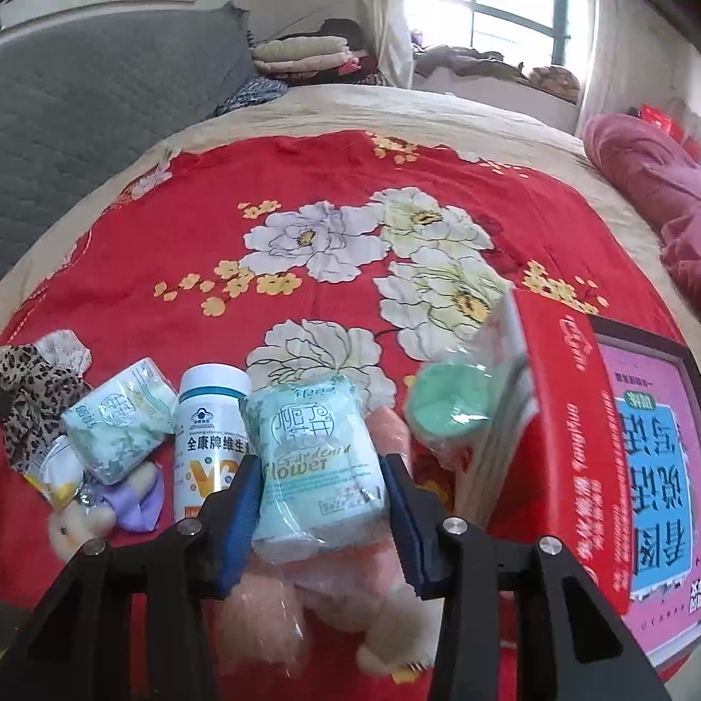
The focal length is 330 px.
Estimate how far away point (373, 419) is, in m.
0.164
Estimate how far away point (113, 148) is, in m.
0.579
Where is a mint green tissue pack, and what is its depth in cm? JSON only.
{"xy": [325, 493], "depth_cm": 10.3}
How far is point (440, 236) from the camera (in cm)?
32.7
